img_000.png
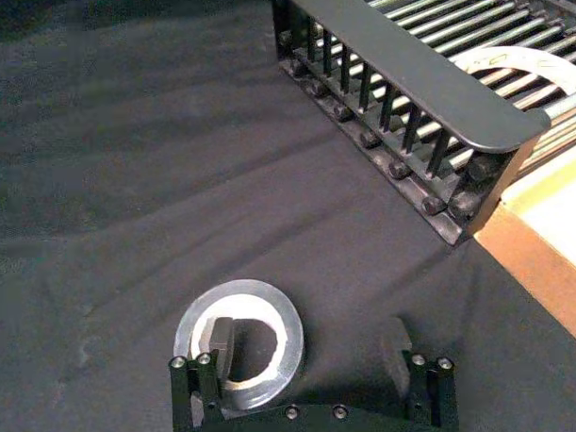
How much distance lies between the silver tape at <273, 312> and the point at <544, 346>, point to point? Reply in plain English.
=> Measured point to point, the silver tape at <273, 312> and the point at <544, 346> are 13.3 cm apart.
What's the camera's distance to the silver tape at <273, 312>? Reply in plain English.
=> Along the camera's viewing axis, the silver tape at <273, 312> is 17.9 cm out.
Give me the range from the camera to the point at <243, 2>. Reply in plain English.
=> The camera sees the point at <243, 2> at a depth of 39.0 cm.
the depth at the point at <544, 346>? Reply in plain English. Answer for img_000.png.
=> The range from the camera to the point at <544, 346> is 17.6 cm.
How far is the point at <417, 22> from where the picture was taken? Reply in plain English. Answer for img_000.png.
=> The point at <417, 22> lies at roughly 32.8 cm from the camera.
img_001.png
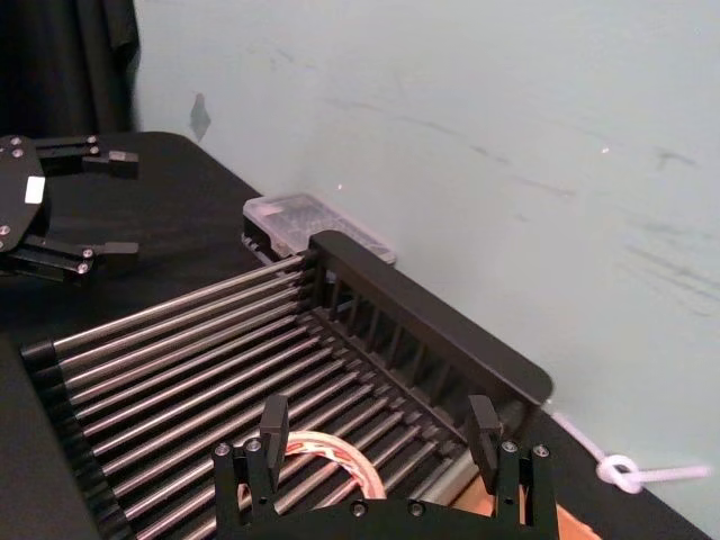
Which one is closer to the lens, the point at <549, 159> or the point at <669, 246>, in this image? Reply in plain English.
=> Of the point at <549, 159> and the point at <669, 246>, nearest the camera position is the point at <669, 246>.
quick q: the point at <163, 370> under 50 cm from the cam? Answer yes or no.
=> yes
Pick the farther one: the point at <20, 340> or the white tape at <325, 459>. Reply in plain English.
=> Measured from the camera, the farther of the point at <20, 340> and the white tape at <325, 459> is the point at <20, 340>.
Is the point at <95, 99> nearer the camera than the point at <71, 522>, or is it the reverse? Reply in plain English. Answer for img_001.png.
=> Of the point at <95, 99> and the point at <71, 522>, the one in front from the camera's view is the point at <71, 522>.
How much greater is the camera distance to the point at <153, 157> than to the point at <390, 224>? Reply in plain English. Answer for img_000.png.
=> Taking the point at <390, 224> as the reference, the point at <153, 157> is farther away by 5.0 cm.
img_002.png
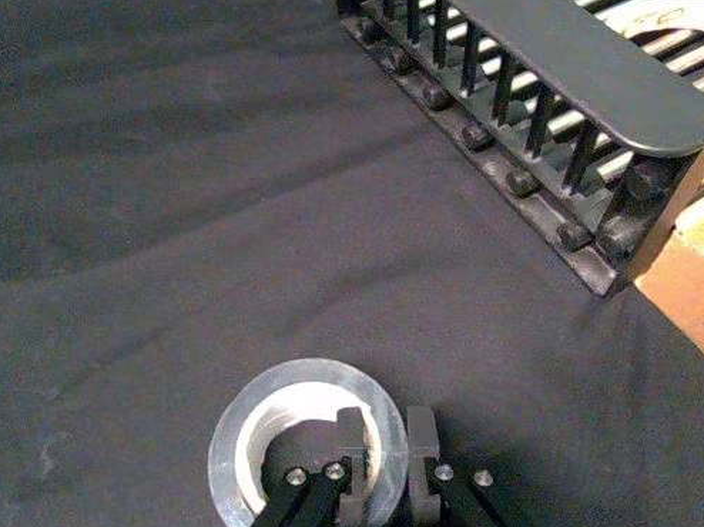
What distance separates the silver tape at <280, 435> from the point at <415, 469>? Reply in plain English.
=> As the crow flies, the silver tape at <280, 435> to the point at <415, 469> is 5.3 cm.
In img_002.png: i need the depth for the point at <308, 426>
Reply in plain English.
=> The point at <308, 426> has a depth from the camera of 19.2 cm.
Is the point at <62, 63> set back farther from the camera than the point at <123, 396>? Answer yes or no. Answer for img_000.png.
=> yes
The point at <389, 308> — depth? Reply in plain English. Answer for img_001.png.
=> Measured from the camera, the point at <389, 308> is 31.9 cm away.
